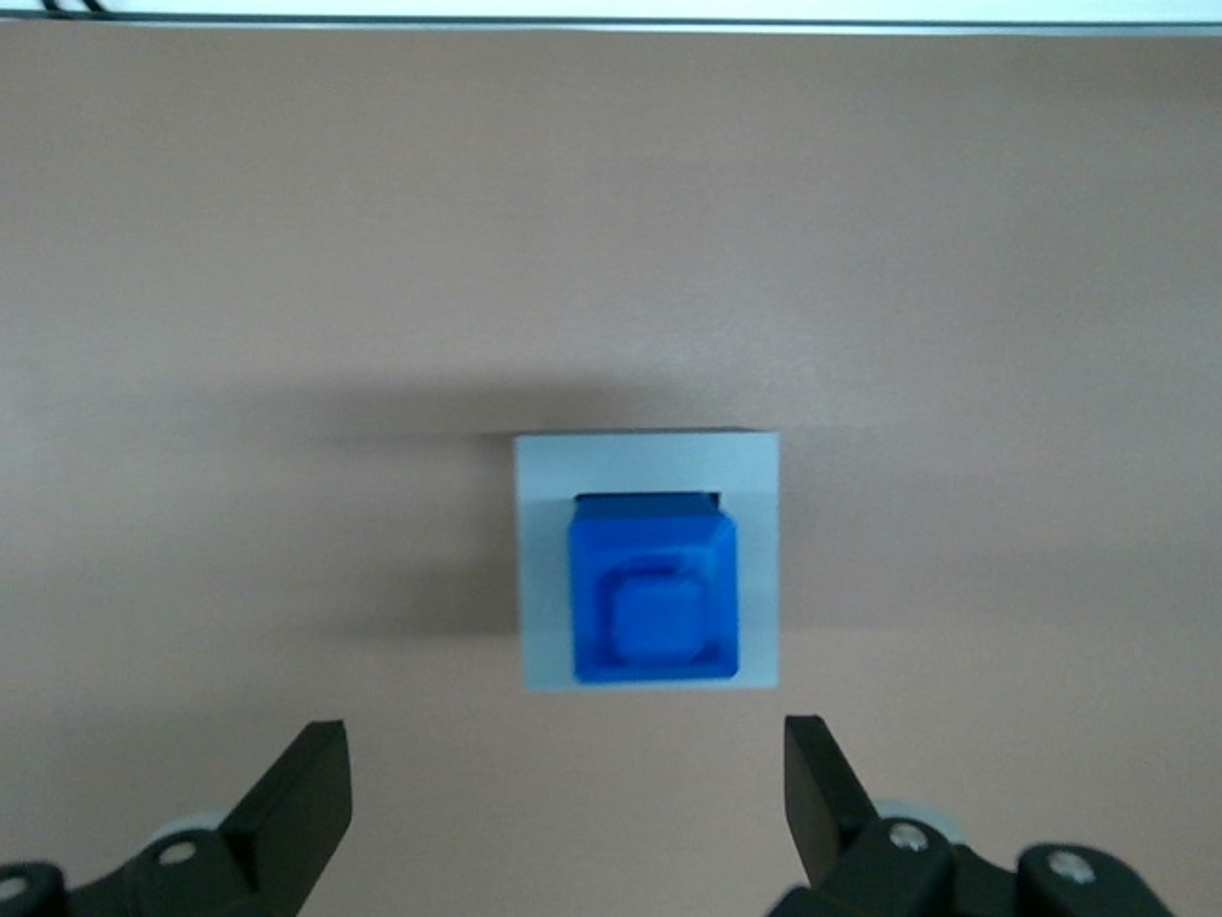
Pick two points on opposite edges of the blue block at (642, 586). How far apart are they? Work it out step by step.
Real size ≈ 4.5 cm
Edge pixels: (572, 589), (736, 584)
Size in pixels = √((736 - 572)² + (589 - 584)²) = 164 px
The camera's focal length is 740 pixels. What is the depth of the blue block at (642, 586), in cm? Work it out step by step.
Depth = focal length · real size / size in pixels = 740 · 4.5 / 164 = 20.3 cm
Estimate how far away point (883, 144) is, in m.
0.326
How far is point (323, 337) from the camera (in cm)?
32.7
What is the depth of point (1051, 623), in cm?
34.1
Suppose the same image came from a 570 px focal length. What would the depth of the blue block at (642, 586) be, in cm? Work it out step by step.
Depth = focal length · real size / size in pixels = 570 · 4.5 / 164 = 15.6 cm
